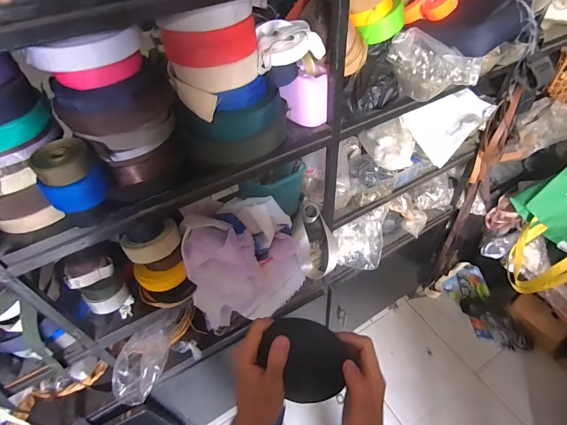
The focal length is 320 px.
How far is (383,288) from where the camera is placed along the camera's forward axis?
5.248 feet

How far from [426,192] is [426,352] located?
801mm

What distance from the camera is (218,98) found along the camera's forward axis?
19.03 inches

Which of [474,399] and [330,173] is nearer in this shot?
[330,173]

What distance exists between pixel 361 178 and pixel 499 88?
1.500 ft

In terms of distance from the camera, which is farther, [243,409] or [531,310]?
[531,310]

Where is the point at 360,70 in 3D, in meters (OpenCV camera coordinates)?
(0.140, -0.258, 0.585)

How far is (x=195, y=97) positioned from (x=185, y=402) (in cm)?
125.8

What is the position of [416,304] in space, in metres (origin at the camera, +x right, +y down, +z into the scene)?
(0.657, 0.454, 1.584)

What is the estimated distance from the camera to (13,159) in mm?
389

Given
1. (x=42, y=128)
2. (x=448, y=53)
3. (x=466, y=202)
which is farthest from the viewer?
(x=466, y=202)

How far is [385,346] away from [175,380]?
93.9 centimetres

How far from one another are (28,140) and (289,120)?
1.304 ft

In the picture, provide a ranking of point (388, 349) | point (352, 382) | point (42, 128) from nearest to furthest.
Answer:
point (352, 382) < point (42, 128) < point (388, 349)

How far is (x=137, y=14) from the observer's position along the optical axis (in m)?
0.365

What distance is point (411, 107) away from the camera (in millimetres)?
666

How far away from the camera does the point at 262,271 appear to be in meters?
0.713

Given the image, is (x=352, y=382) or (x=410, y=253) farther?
(x=410, y=253)

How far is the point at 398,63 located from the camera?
60.8 cm

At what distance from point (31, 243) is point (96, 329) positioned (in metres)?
0.266

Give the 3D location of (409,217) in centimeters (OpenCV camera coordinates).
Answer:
(41.1, 1.8, 104.8)

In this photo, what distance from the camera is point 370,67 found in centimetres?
59.7

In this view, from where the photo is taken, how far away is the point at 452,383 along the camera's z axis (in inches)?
52.95
